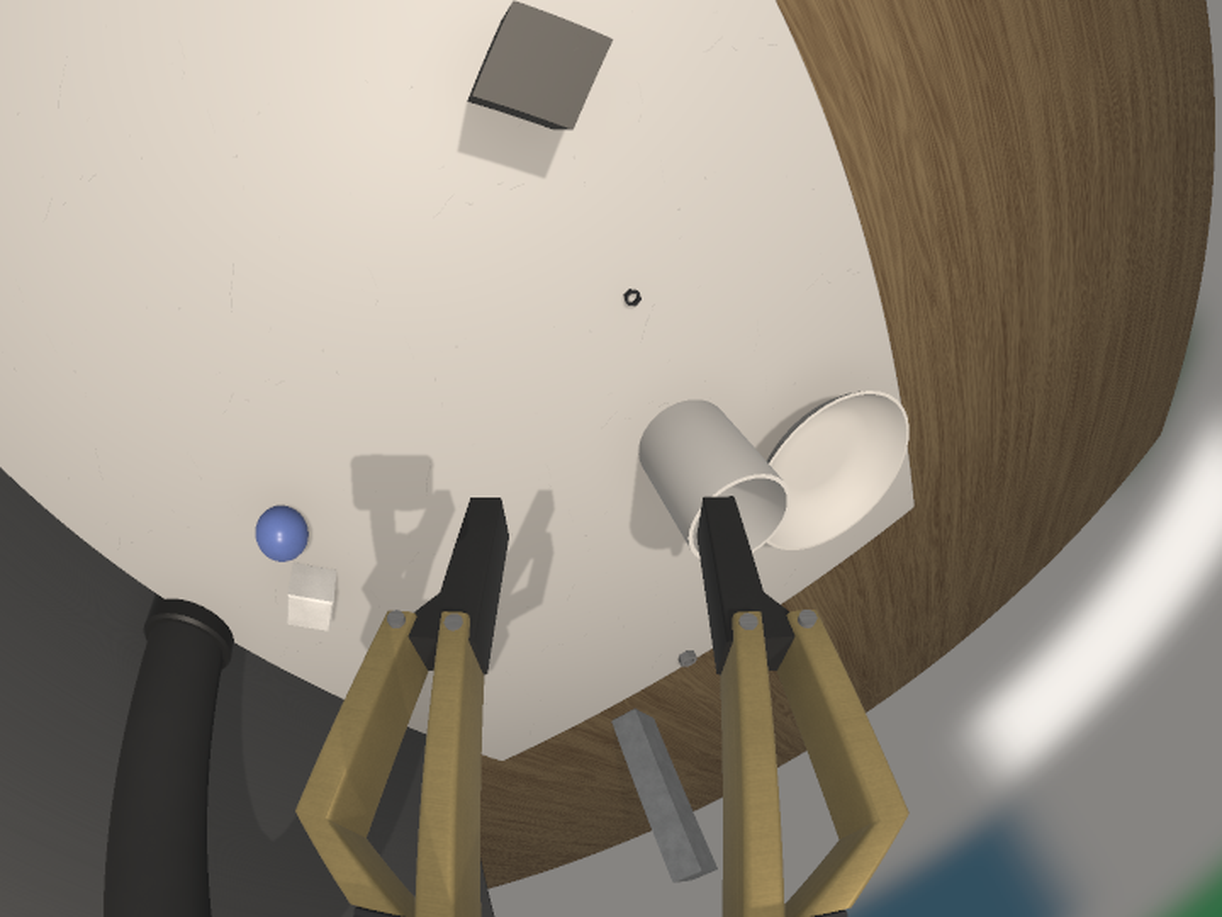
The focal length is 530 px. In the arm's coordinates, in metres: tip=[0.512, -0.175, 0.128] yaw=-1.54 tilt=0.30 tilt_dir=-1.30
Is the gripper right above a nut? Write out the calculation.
Nut: pixel (628, 292)
Going straight down, the gripper lands at: (512, 308)
Gap right in the picture ≈ 0.073 m
Gap up in the picture ≈ 0.003 m
Picture right, in the arm's axes = (cos(yaw), sin(yaw)) = (cos(-1.54), sin(-1.54)) = (0.031, -1.000)
Picture up, in the arm's axes = (-sin(yaw), cos(yaw)) = (1.000, 0.031)
Move = gap right * picture right + gap up * picture up = 0.073 * (0.031, -1.000) + 0.003 * (1.000, 0.031) = (0.005, -0.073) m
New position = tip + move = (0.512, -0.175) + (0.005, -0.073) = (0.517, -0.248) m
Length of the move = sqrt(0.005^2 + (-0.073)^2) = 0.073 m
Lined up (within 0.02 m)? 0.073 >= 0.02, so no
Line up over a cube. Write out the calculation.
Cube: pixel (540, 67)
Going straight down, the gripper lands at: (512, 308)
Gap right in the picture ≈ 0.014 m
Gap up in the picture ≈ 0.137 m
Picture right, in the arm's axes = (cos(yaw), sin(yaw)) = (cos(-1.54), sin(-1.54)) = (0.031, -1.000)
Picture up, in the arm's axes = (-sin(yaw), cos(yaw)) = (1.000, 0.031)
Move = gap right * picture right + gap up * picture up = 0.014 * (0.031, -1.000) + 0.137 * (1.000, 0.031) = (0.137, -0.010) m
New position = tip + move = (0.512, -0.175) + (0.137, -0.010) = (0.649, -0.185) m
Length of the move = sqrt(0.137^2 + (-0.010)^2) = 0.137 m
Lined up to begin with (within 0.02 m)? 0.137 >= 0.02, so no
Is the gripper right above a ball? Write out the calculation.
Ball: pixel (282, 534)
Going straight down, the gripper lands at: (512, 308)
Gap right in the picture ≈ -0.177 m
Gap up in the picture ≈ -0.112 m
Picture right, in the arm's axes = (cos(yaw), sin(yaw)) = (cos(-1.54), sin(-1.54)) = (0.031, -1.000)
Picture up, in the arm's axes = (-sin(yaw), cos(yaw)) = (1.000, 0.031)
Move = gap right * picture right + gap up * picture up = -0.177 * (0.031, -1.000) + (-0.112) * (1.000, 0.031) = (-0.117, 0.174) m
New position = tip + move = (0.512, -0.175) + (-0.117, 0.174) = (0.395, -0.001) m
Length of the move = sqrt((-0.117)^2 + 0.174^2) = 0.210 m
Lined up (within 0.02 m)? 0.210 >= 0.02, so no
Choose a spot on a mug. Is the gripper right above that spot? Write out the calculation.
Mug: pixel (708, 464)
Going straight down, the gripper lands at: (512, 308)
Gap right in the picture ≈ 0.104 m
Gap up in the picture ≈ -0.090 m
Picture right, in the arm's axes = (cos(yaw), sin(yaw)) = (cos(-1.54), sin(-1.54)) = (0.031, -1.000)
Picture up, in the arm's axes = (-sin(yaw), cos(yaw)) = (1.000, 0.031)
Move = gap right * picture right + gap up * picture up = 0.104 * (0.031, -1.000) + (-0.090) * (1.000, 0.031) = (-0.087, -0.107) m
New position = tip + move = (0.512, -0.175) + (-0.087, -0.107) = (0.425, -0.282) m
Length of the move = sqrt((-0.087)^2 + (-0.107)^2) = 0.138 m
Lined up (within 0.02 m)? 0.138 >= 0.02, so no
